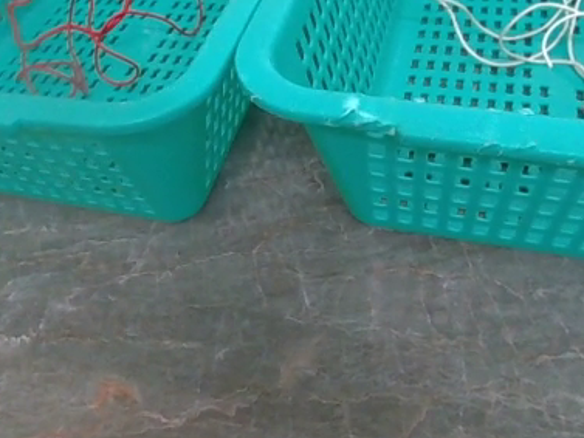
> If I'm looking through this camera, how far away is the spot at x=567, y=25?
35.8 cm.
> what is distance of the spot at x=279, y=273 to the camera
27.7 cm.
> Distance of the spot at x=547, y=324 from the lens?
25.0 cm.
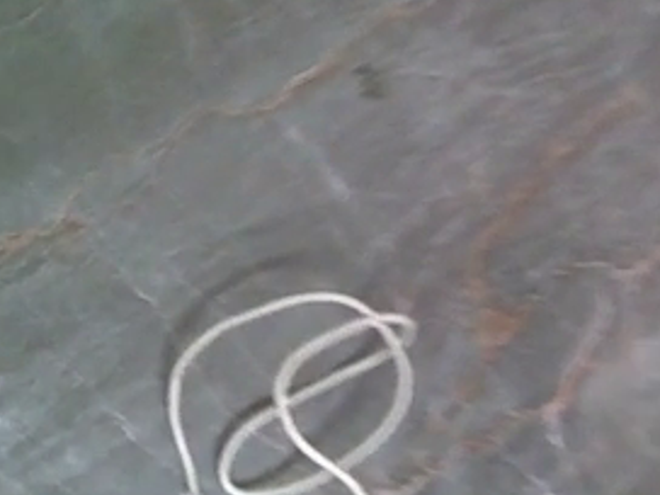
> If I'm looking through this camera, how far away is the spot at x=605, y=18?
22.5 cm.
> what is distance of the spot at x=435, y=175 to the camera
21.0 cm.
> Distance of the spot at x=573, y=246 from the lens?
22.5 cm.
